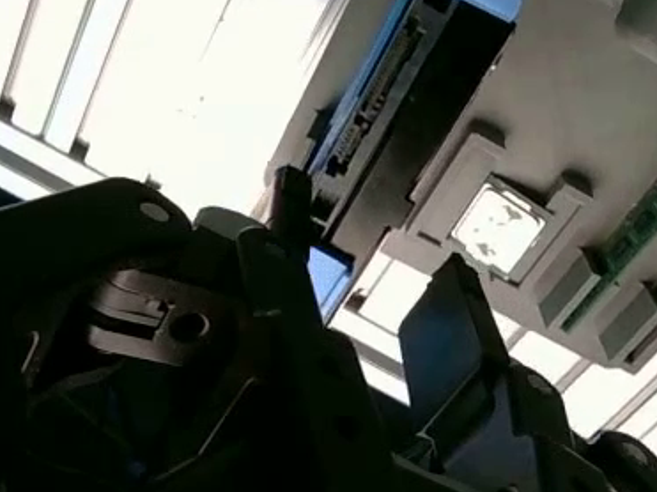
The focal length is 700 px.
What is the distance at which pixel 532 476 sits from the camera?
9.3cm

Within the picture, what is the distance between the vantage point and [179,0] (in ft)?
1.04

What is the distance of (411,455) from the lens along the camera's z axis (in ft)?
0.40

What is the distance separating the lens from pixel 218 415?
0.10 meters

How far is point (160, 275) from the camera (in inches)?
4.09

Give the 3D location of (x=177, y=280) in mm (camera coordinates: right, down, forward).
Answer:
(-23, 5, 105)

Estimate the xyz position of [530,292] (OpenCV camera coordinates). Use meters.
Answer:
(0.098, 0.023, 0.344)

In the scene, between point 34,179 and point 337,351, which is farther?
point 34,179

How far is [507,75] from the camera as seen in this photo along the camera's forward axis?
1.001 ft

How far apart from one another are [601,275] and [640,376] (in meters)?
0.09

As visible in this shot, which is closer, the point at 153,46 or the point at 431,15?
the point at 431,15

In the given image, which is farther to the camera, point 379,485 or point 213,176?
point 213,176

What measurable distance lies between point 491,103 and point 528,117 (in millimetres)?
17

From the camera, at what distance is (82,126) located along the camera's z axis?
13.65 inches

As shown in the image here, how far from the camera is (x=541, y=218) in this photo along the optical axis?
32.0 centimetres

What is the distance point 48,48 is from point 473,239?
219 millimetres

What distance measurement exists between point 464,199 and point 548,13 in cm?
8.4

